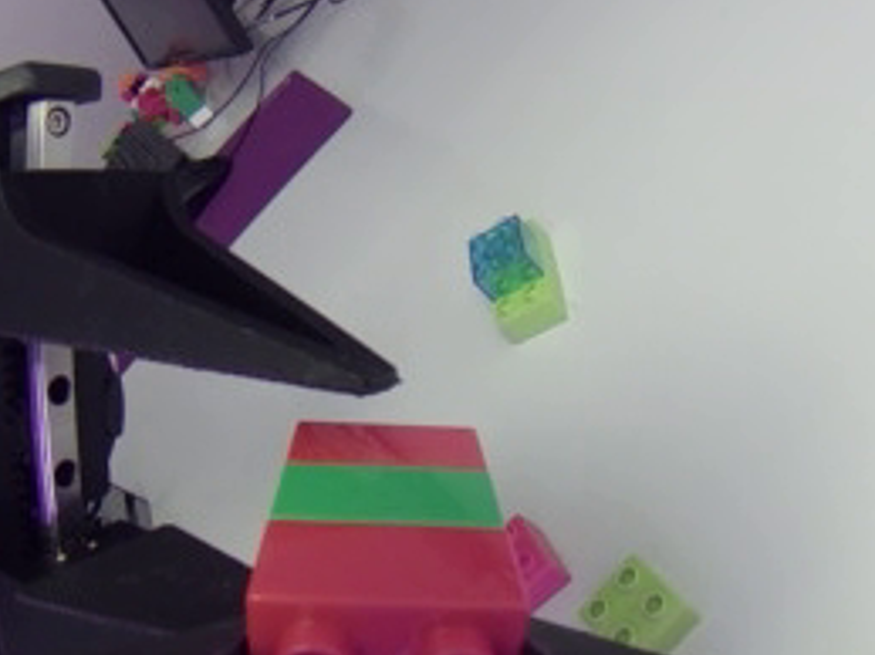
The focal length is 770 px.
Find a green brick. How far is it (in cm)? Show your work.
Pixel: (329, 487)
Opposite edges: (279, 490), (495, 499)
Span in pixels = sqrt((495 - 279)^2 + (499 - 490)^2) = 216 px
Actual span: about 3.1 cm
Depth = focal length * actual span / span in pixels = 770 * 3.1 / 216 = 11.1 cm
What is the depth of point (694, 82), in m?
0.391
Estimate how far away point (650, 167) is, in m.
0.385
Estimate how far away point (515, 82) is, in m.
0.514
